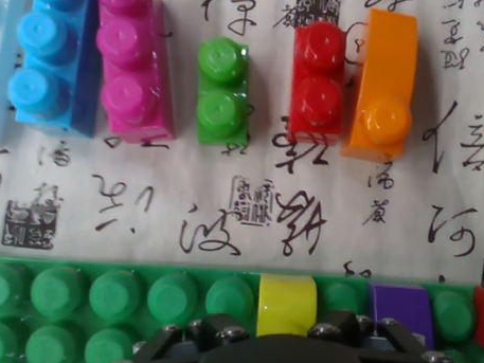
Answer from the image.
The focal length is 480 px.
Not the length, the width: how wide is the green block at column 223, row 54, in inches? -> 1.2
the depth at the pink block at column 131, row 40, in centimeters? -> 25.5
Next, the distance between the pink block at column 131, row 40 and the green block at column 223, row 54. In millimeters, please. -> 51
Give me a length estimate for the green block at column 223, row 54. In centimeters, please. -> 6.2
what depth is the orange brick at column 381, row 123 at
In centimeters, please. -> 26.2
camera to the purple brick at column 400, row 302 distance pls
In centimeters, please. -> 26.6
